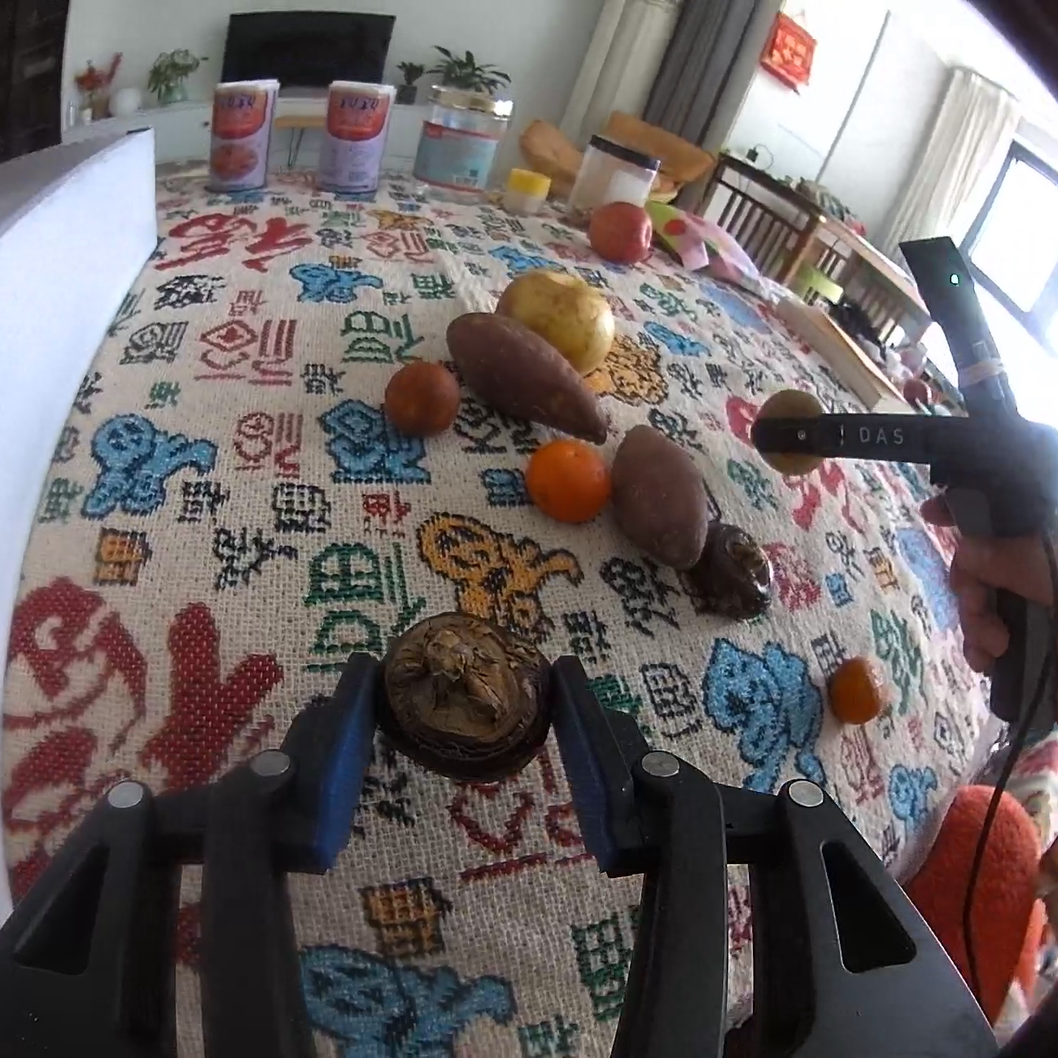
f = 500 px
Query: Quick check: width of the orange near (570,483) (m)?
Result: Close to 0.034m.
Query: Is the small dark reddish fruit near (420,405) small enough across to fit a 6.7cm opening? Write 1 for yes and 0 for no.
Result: 1
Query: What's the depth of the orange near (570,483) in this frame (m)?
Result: It's roughly 0.191m from the lens.
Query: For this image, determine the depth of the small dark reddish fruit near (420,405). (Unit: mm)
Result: Maybe 199mm.
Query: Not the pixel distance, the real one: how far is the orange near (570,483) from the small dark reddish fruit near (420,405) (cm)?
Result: The distance is about 6.8cm.
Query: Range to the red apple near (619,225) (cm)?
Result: Depth: 39.6cm.
